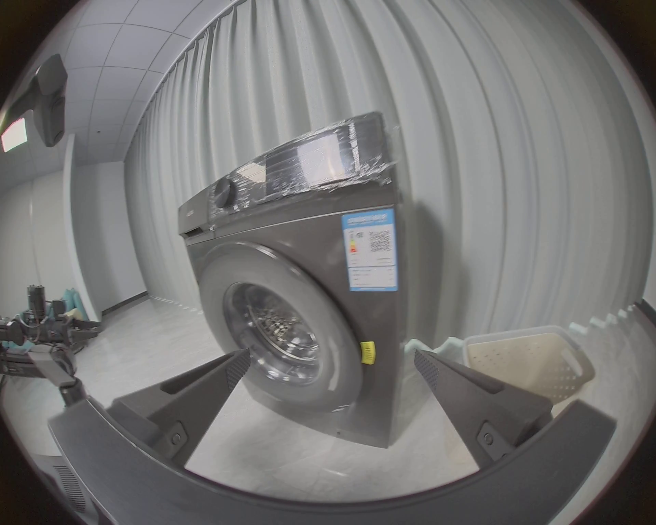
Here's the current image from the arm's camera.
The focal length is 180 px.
What is the direct line distance between the spot at (385, 394) and the spot at (375, 237), in millimeters? Leave out the unit. 317
Let me know the depth of the spot at (385, 394). (in millimeters) Leave out the unit. 301
Depth to the spot at (442, 238), please. (in millimeters) Leave out the unit. 625
Identify whichever of the spot at (243, 288) and the spot at (375, 237) lies farther from the camera. spot at (243, 288)
Tell me the distance from the viewpoint to the spot at (412, 259). (in millimeters) Leave out the unit. 706
How far is the spot at (415, 316) located from the spot at (243, 288), in millimeters? Leave out the unit. 734
How far does the spot at (415, 316) lie from the point of view of this shot, in millimeters? Leave out the unit. 763
